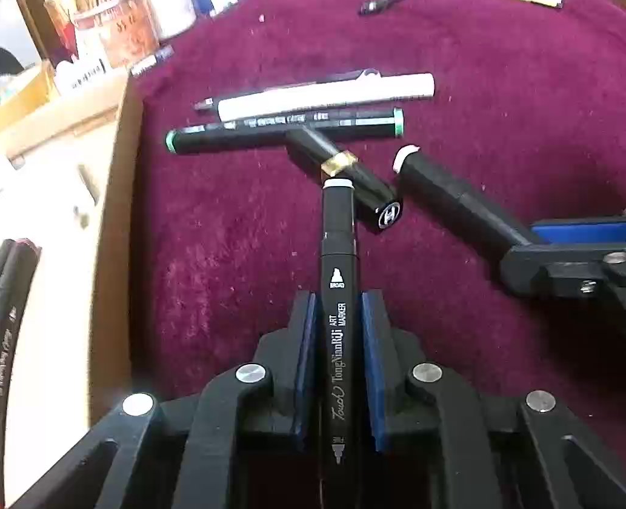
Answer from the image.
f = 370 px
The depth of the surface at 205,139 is 211mm.
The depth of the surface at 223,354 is 143mm.
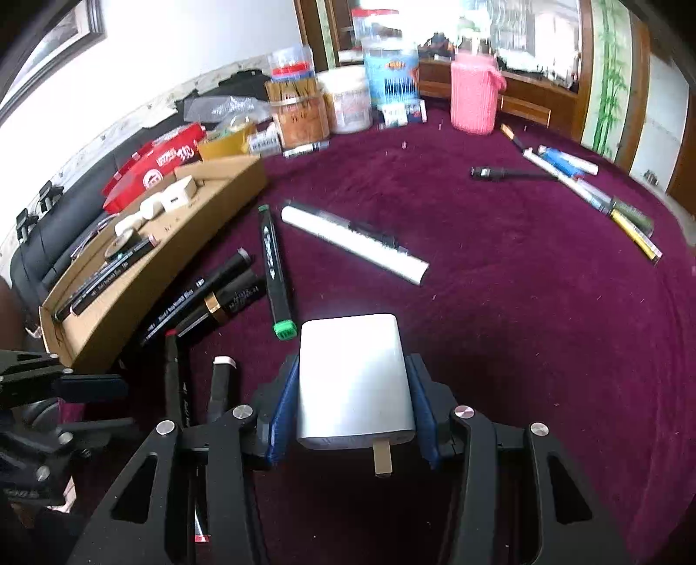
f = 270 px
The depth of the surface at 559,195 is 230mm.
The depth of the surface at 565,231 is 194mm.
